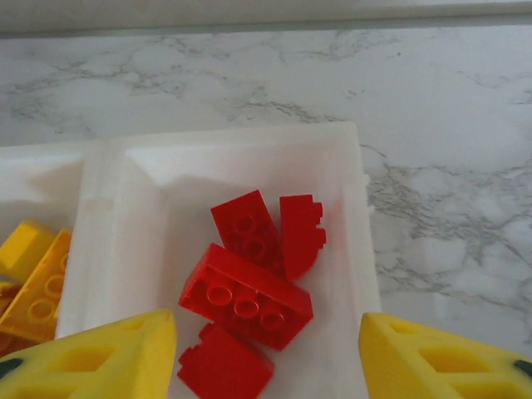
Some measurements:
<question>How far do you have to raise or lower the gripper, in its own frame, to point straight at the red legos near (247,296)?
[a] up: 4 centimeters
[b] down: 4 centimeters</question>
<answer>b</answer>
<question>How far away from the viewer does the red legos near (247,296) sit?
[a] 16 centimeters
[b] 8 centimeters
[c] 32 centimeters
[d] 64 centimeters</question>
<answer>a</answer>
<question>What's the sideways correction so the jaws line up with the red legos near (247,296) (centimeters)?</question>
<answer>Left: 1 centimeter</answer>
